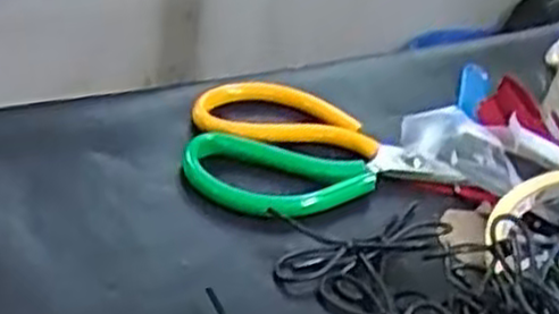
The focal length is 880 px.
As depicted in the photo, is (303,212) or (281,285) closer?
(281,285)

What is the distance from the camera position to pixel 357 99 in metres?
0.569

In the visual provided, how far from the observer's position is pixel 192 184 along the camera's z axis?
441 millimetres

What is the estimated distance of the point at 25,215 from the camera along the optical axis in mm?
417

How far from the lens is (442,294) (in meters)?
0.385

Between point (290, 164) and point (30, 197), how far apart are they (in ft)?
0.450

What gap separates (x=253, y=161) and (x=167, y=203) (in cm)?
5.8

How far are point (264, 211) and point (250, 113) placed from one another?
94 millimetres

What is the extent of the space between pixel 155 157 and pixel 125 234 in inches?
1.99

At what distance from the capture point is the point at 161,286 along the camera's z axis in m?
0.385

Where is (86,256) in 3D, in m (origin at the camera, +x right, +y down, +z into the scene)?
(-0.089, 0.046, 0.401)

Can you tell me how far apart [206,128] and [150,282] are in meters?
0.118

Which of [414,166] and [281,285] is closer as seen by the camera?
[281,285]

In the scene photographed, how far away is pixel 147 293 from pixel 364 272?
0.335ft

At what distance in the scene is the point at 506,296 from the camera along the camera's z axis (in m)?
0.363

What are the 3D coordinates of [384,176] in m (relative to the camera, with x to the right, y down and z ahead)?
(0.056, 0.010, 0.473)

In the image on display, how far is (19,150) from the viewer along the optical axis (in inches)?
17.81

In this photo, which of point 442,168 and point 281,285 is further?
point 442,168

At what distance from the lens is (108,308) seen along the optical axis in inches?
14.74

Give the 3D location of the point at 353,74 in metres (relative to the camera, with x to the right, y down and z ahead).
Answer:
(0.047, -0.053, 0.573)

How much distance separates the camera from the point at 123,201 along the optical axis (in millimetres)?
433
